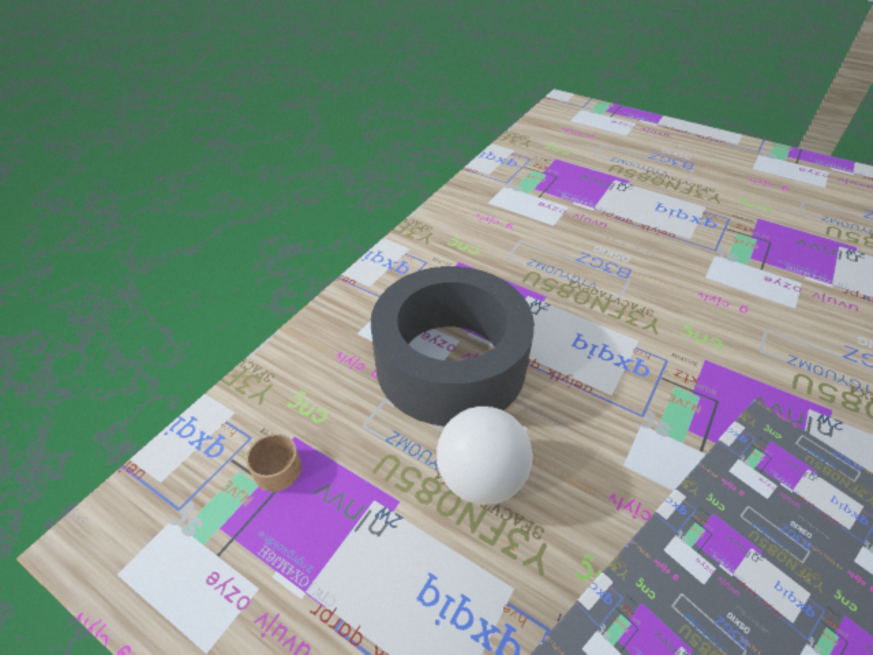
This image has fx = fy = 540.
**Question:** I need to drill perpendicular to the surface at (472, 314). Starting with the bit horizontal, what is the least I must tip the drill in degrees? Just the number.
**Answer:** 0

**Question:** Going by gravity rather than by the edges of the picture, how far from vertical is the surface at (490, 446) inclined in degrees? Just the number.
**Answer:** 68

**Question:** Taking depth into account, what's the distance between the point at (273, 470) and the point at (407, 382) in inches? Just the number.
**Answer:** 4.0

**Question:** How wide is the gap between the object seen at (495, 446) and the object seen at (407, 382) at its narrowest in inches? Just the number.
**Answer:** 0.5

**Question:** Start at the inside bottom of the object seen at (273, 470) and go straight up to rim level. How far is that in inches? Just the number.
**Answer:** 0.6

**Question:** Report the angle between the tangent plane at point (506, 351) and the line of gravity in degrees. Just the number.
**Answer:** 90

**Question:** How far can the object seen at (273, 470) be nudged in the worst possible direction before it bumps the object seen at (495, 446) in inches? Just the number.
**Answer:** 3.4

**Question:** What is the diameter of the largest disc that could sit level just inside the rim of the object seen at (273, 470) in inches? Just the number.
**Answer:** 1.1

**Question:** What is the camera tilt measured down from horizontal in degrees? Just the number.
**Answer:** 46

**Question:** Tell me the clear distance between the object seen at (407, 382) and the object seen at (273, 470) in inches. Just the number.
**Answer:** 2.8

